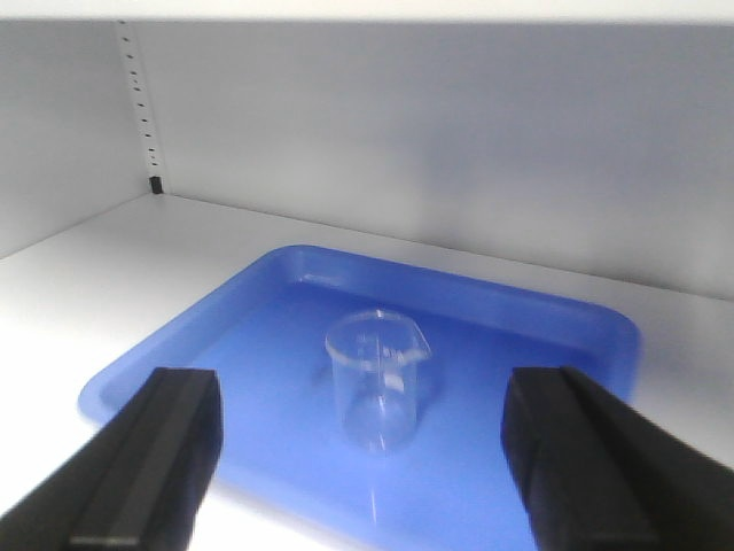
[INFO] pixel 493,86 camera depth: 21.0 in
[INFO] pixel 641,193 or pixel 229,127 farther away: Pixel 229,127
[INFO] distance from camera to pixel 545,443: 3.5 in
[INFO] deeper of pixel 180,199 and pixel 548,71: Pixel 180,199
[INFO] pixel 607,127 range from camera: 19.8 in
